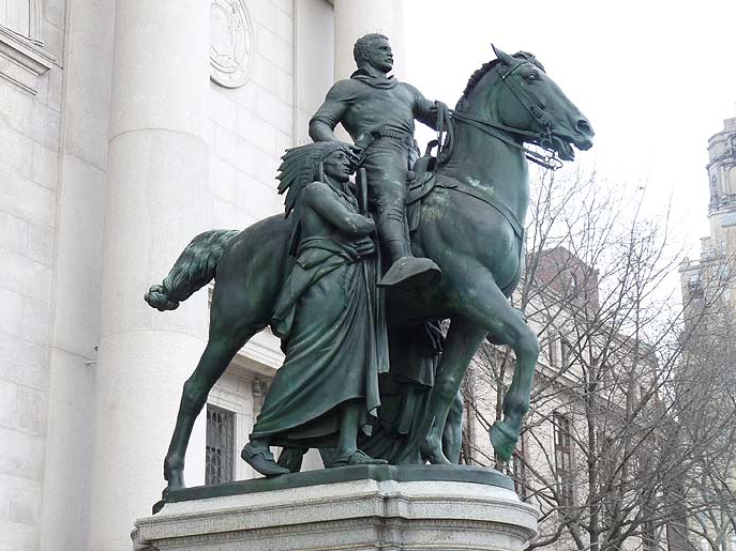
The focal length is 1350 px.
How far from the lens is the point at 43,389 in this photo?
16.7 meters

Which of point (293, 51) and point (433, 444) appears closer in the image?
point (433, 444)

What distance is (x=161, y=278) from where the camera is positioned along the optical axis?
641 inches

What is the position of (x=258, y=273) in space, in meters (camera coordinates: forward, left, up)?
(9.53, 0.77, 0.02)

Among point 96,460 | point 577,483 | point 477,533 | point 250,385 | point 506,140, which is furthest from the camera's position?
point 577,483

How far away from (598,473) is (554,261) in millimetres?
5824

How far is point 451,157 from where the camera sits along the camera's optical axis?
9.63 metres

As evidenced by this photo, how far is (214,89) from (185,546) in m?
12.9

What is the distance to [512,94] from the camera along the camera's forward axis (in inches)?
380

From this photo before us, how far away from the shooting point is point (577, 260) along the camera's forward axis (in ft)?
93.0

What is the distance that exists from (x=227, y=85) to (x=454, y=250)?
490 inches

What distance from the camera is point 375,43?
33.2ft

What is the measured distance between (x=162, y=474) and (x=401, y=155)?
7113mm

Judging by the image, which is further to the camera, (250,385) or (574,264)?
(574,264)

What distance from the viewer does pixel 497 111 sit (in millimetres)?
9686

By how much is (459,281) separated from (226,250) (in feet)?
6.17

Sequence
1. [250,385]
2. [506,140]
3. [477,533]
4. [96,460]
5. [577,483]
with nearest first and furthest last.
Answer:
[477,533] < [506,140] < [96,460] < [250,385] < [577,483]

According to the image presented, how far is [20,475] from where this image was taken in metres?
16.2

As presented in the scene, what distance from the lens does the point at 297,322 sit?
9102mm

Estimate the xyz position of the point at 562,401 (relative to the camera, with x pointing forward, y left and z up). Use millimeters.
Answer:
(32299, -4656, -3019)

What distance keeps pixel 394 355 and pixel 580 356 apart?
17.5 metres

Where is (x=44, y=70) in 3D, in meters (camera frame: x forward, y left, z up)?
(17.73, 4.25, 2.70)

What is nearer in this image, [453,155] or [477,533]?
[477,533]
